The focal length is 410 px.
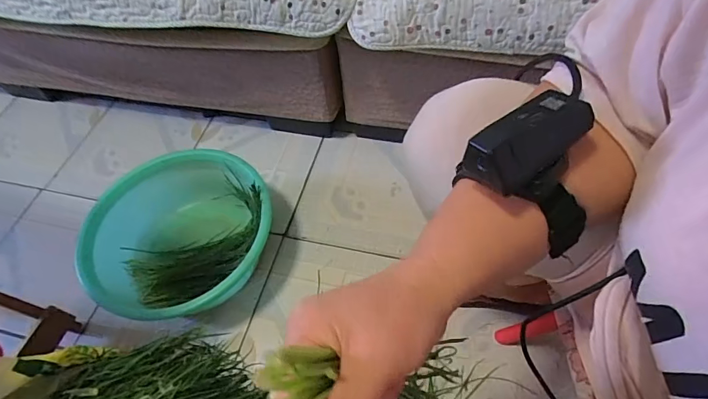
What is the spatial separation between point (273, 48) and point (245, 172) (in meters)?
0.228

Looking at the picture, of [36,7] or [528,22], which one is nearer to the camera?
[528,22]

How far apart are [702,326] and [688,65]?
0.413ft

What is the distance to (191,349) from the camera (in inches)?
18.58

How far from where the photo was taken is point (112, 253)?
75.0 cm

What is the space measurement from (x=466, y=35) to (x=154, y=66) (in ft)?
2.014

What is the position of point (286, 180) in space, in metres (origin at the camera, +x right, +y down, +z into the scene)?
(-0.145, -0.041, 0.889)

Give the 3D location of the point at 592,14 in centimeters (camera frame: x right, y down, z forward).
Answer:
(16.2, -12.5, 27.9)

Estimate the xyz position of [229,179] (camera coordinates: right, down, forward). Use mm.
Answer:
(-247, -39, 820)

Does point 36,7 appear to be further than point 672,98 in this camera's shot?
Yes

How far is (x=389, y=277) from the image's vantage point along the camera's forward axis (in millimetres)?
229

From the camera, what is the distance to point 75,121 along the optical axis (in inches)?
40.14

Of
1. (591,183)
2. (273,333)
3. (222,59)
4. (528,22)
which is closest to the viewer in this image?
(591,183)

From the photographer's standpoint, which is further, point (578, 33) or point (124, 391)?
point (124, 391)

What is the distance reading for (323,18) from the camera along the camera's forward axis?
0.648 metres

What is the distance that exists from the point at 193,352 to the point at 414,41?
532 millimetres

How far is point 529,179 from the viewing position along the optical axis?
225 mm

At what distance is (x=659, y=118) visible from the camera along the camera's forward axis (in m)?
0.230

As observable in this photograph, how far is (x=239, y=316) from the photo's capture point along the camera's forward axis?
28.86 inches

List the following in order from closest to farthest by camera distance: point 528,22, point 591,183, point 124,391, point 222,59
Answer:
1. point 591,183
2. point 124,391
3. point 528,22
4. point 222,59

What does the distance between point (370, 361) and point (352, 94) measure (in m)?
0.697

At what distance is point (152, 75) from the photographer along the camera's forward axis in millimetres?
864

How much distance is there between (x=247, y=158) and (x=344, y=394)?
0.772 m
